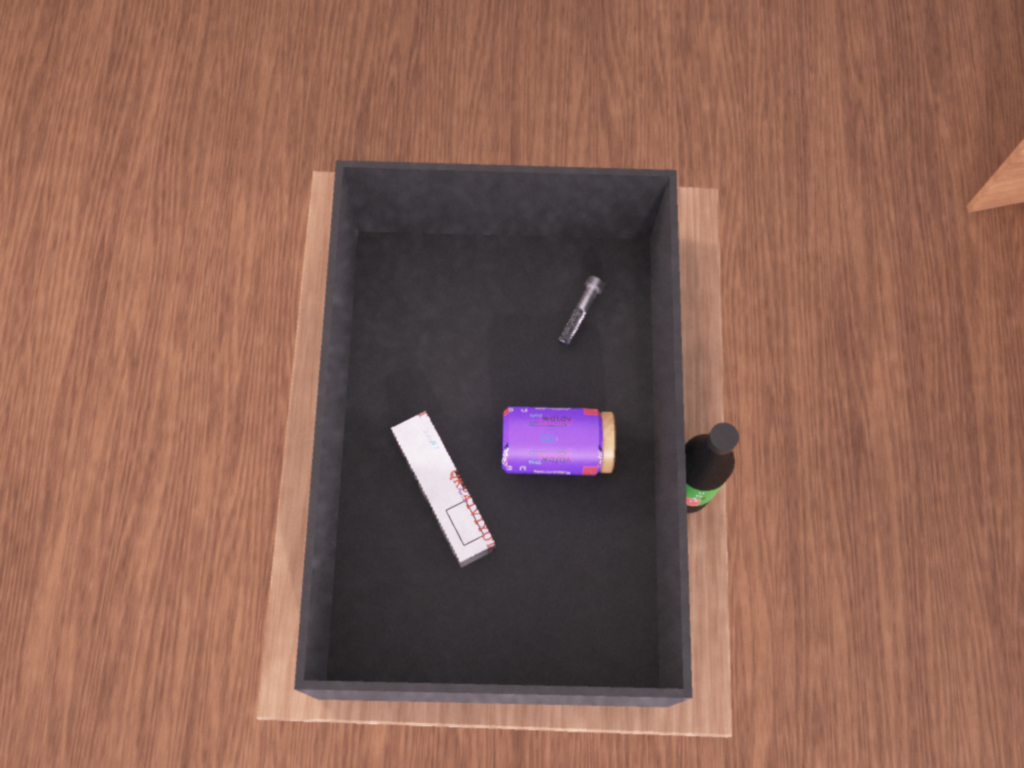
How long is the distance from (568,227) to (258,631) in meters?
0.97

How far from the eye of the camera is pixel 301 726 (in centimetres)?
194.0

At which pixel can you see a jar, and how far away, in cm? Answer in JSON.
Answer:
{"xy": [558, 441], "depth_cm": 132.5}

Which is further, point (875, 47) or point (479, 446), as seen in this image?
point (875, 47)

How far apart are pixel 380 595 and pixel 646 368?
0.43 m

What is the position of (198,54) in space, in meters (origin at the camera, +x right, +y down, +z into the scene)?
(-0.649, -0.682, 2.364)

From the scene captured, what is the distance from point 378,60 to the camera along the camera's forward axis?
7.771ft

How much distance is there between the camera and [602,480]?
1392mm

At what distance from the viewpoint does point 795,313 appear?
2.21 meters

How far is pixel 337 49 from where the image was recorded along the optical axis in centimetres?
237.5

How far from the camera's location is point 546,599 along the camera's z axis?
1344mm

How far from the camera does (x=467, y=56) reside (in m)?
2.38

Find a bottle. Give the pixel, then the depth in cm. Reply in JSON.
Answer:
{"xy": [709, 464], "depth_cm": 122.2}

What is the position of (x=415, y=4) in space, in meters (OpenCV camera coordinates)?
(-0.204, -0.802, 2.415)

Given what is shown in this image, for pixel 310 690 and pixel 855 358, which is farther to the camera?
pixel 855 358

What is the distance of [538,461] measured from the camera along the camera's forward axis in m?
1.33

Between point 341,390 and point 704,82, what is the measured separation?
132.6 centimetres

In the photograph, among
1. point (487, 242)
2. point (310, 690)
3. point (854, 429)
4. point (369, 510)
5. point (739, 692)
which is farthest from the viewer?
point (854, 429)

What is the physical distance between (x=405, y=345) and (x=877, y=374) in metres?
1.10
